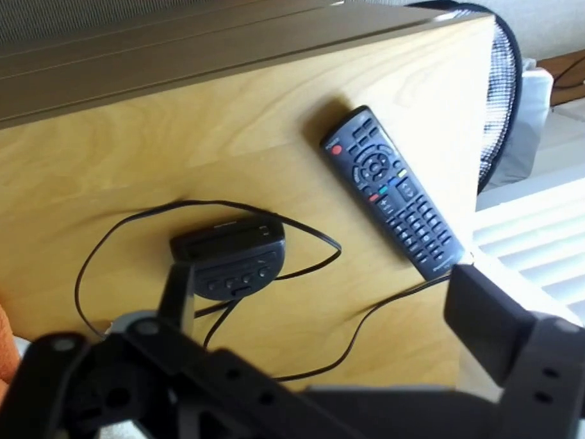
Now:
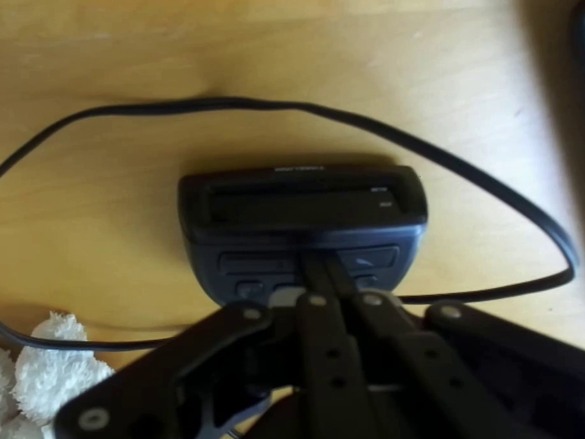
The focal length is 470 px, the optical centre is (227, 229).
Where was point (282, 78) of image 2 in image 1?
[208, 187]
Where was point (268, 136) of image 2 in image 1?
[207, 212]
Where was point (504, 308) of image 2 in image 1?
[346, 270]
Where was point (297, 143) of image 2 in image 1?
[221, 212]
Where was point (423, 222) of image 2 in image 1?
[283, 238]
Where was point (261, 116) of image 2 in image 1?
[202, 204]
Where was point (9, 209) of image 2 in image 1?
[86, 272]
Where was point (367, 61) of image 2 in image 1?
[244, 172]
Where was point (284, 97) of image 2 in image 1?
[211, 194]
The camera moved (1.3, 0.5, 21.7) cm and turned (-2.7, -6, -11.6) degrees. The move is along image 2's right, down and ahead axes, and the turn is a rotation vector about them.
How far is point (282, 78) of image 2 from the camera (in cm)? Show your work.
Match in image 1: (208, 187)
Lens distortion: small
Without the rotation = (208, 187) rotated by (2.7, 6, 11.6) degrees = (268, 167)
Disparity in y = 167 − 78 = 89 px
Pixels from centre = 167 − 229 = -62 px
Depth = (focal length × move down − pixels from centre × move ahead) ÷ disparity = (470 × 0.5 − (-62) × 21.7) ÷ 89 = (235 − (-1345.4)) ÷ 89 = 1580.4 ÷ 89 = 17.8 cm
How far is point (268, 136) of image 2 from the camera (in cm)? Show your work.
Match in image 1: (207, 212)
Lens distortion: small
Without the rotation = (207, 212) rotated by (2.7, 6, 11.6) degrees = (262, 191)
Disparity in y = 191 − 136 = 55 px
Pixels from centre = 191 − 229 = -38 px
Depth = (focal length × move down − pixels from centre × move ahead) ÷ disparity = (470 × 0.5 − (-38) × 21.7) ÷ 55 = (235 − (-824.6)) ÷ 55 = 1059.6 ÷ 55 = 19.3 cm
